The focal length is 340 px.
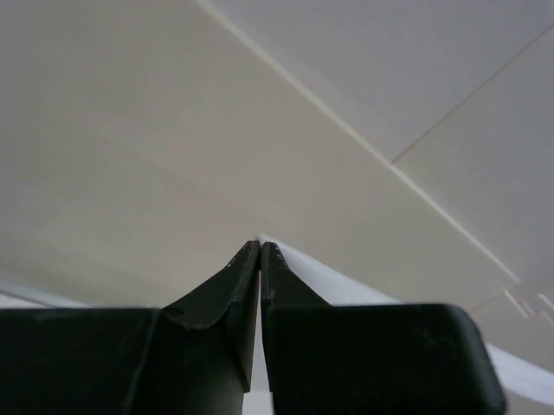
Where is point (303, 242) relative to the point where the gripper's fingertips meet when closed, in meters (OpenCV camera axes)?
(0.062, 0.036, 0.443)

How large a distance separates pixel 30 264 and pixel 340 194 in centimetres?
52.1

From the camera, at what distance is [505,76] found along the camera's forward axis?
46.3 cm

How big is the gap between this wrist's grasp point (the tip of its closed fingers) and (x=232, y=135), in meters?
0.317

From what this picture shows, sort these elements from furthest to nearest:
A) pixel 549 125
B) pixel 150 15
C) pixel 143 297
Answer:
pixel 143 297 → pixel 549 125 → pixel 150 15

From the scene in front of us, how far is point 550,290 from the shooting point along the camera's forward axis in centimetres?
85.0

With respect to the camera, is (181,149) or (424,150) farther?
(424,150)

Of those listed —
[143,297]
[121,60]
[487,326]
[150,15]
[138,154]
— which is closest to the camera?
[150,15]

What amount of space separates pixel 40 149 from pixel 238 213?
27.5 cm

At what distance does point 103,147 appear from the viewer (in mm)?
428

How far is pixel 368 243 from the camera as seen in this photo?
61.6cm

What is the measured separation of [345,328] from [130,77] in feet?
1.364

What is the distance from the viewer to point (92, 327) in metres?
0.033

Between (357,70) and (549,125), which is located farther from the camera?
(549,125)

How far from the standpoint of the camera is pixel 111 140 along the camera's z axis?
42.4 centimetres

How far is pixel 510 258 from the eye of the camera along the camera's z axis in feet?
2.436

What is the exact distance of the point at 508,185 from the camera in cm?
59.6

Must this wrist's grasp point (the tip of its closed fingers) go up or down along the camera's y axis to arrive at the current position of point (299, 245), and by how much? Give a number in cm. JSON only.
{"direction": "down", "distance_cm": 4.1}

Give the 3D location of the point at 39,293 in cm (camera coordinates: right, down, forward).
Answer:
(-39.7, 14.0, 57.3)

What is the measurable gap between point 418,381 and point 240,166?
45.5 centimetres

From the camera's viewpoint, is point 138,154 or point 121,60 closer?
point 121,60

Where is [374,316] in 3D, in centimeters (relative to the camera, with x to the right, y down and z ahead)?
(1.0, 1.0, 3.3)

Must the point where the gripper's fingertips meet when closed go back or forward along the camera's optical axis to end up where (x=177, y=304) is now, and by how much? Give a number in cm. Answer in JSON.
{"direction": "back", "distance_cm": 6.8}

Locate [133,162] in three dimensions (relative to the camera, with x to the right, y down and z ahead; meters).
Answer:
(-0.183, -0.066, 0.449)

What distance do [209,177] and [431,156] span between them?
1.148ft

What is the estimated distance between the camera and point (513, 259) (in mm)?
749

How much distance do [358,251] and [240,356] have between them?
0.572 metres
